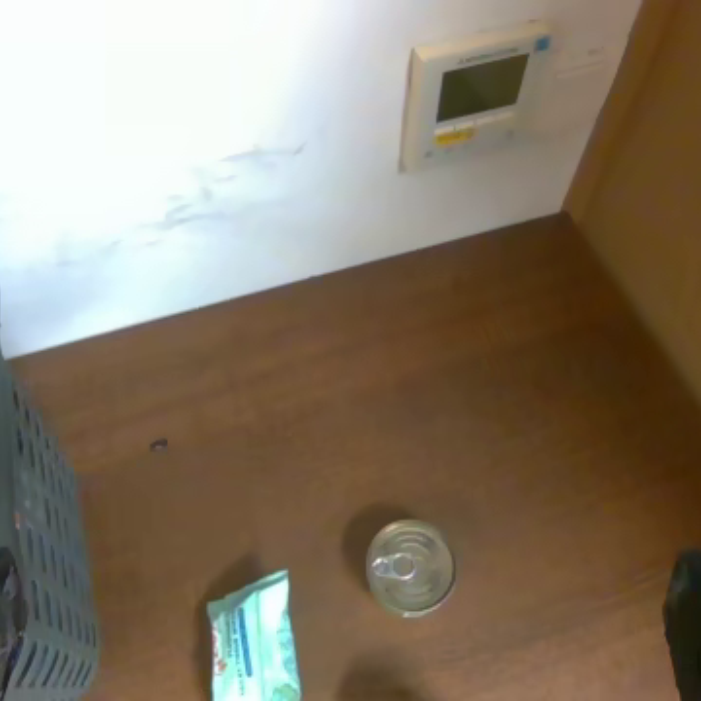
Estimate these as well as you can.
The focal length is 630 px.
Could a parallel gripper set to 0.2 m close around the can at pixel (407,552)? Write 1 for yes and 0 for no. 1
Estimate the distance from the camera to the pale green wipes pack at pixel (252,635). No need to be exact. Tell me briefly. Maybe 0.49 m.
